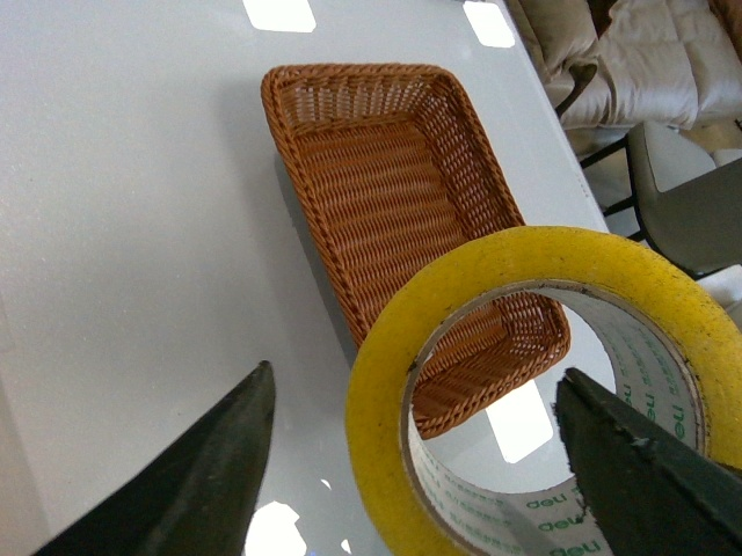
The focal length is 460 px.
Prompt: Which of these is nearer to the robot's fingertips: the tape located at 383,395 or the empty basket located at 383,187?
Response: the tape

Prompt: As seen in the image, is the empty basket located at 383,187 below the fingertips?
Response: no

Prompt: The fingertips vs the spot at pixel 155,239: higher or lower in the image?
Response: lower

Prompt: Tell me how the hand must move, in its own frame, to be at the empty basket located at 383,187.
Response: 0.2 inches right, 3.3 inches down, 15.2 inches forward

